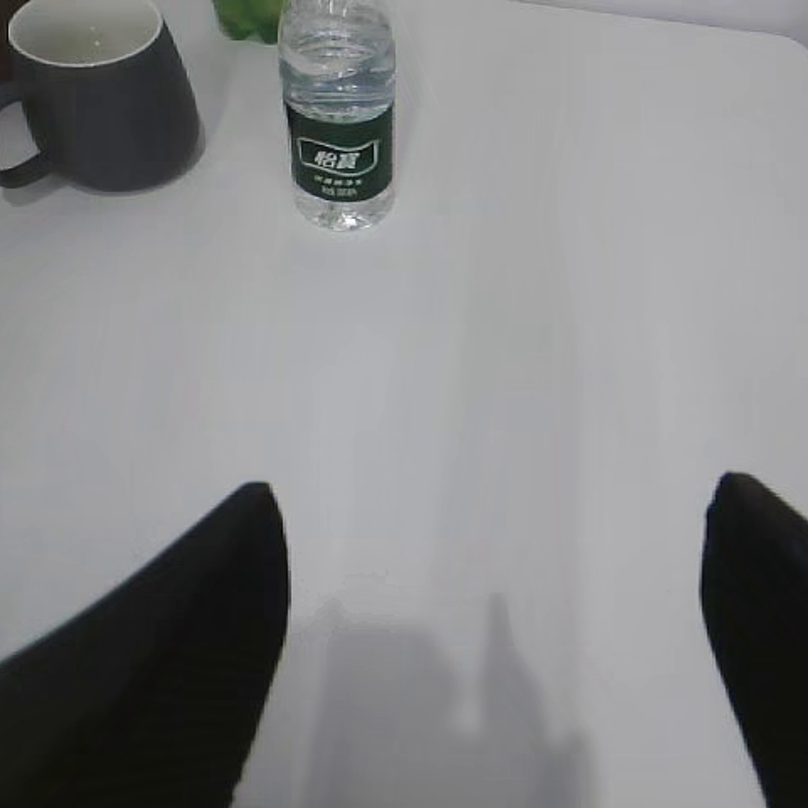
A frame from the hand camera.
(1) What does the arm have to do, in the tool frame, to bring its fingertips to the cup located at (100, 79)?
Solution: 18.5 centimetres to the left, 3.6 centimetres up, 32.4 centimetres forward
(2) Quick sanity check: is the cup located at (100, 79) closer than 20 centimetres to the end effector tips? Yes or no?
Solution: No
